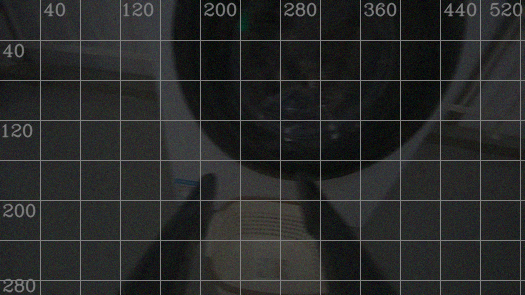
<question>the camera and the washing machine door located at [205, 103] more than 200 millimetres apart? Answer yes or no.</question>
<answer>yes</answer>
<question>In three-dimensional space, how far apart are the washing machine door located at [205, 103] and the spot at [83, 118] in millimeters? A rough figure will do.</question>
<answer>815 millimetres</answer>
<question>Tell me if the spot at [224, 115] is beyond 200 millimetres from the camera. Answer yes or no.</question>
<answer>yes</answer>
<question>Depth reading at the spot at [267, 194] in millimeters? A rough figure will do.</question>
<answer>537 millimetres</answer>
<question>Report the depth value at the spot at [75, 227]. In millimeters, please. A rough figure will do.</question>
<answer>495 millimetres</answer>
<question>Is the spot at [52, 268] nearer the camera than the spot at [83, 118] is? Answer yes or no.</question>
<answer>yes</answer>
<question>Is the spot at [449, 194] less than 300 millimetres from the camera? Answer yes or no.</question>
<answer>no</answer>
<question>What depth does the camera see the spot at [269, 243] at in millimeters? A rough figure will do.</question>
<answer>537 millimetres</answer>
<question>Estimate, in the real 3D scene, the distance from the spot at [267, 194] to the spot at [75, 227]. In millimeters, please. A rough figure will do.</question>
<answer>505 millimetres</answer>
